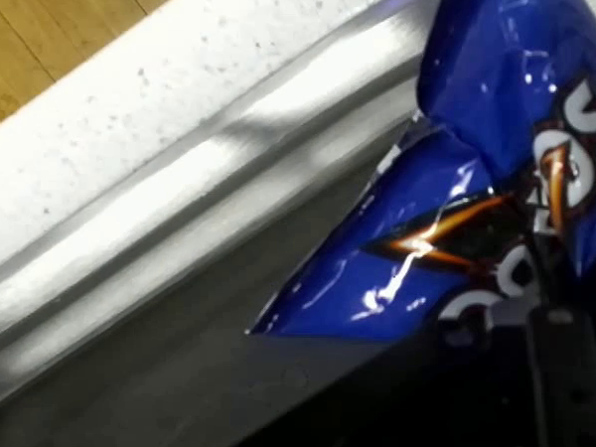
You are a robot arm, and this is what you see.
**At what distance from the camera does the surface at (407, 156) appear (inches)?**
6.1 in

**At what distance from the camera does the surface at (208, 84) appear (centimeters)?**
26.0 cm

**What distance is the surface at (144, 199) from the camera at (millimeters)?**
271 mm

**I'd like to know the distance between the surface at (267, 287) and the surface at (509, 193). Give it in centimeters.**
17.0 cm

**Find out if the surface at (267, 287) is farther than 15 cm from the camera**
Yes

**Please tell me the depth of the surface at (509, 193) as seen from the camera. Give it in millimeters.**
144 mm

